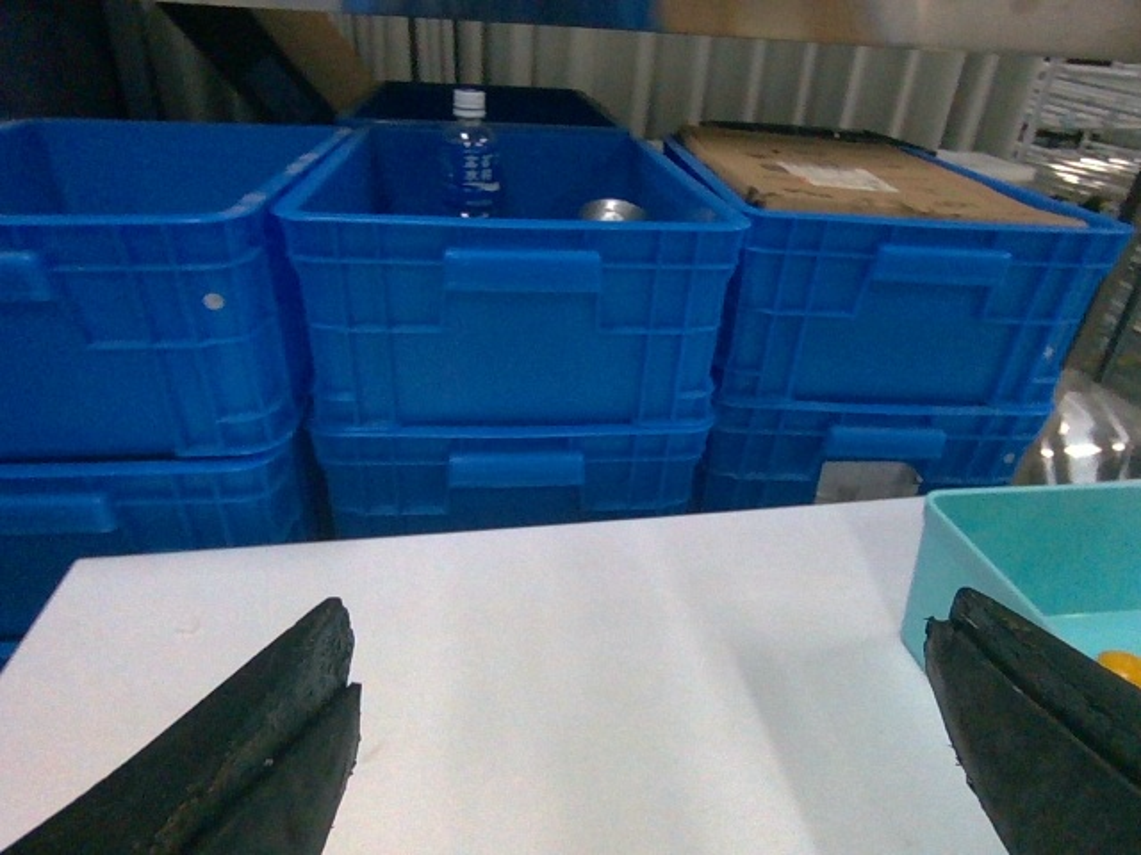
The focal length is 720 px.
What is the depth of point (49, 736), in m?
0.366
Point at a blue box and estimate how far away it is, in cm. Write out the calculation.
Position in the image: (532, 316)
Opposite edges: (300, 277), (733, 268)
Size in the image = √((733 - 300)² + (277 - 268)²) = 433 px
Physical size ≈ 29.4 cm
Depth = focal length · physical size / size in the image = 720 · 29.4 / 433 = 48.9 cm
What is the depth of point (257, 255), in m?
0.447
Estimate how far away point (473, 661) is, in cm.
42.0
